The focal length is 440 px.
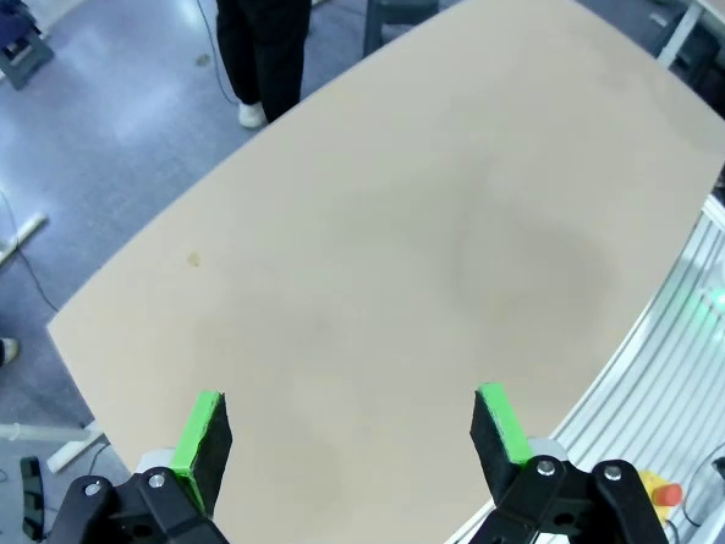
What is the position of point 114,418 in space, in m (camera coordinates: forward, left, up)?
(0.521, 0.341, -0.202)

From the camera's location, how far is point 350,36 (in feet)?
6.48

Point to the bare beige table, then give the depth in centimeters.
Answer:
(426,220), 60.3 centimeters

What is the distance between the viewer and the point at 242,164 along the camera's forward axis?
645 mm

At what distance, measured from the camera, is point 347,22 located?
201.4 cm

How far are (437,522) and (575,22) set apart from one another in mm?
939

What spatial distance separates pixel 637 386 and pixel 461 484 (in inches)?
15.46

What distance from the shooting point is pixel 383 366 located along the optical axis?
1.768 feet

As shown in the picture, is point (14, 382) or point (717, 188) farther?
point (717, 188)

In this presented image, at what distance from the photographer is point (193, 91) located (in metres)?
1.86

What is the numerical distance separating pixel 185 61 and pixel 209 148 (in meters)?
0.63

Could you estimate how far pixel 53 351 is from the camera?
1470mm

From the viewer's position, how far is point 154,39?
2.03 m

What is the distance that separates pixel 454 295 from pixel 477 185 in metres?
0.17

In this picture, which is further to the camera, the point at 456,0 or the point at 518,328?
the point at 456,0

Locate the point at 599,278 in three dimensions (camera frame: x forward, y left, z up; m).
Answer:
(0.567, -0.336, -0.008)

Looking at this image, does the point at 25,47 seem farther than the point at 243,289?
Yes

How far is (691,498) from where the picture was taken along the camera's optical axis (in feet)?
1.86
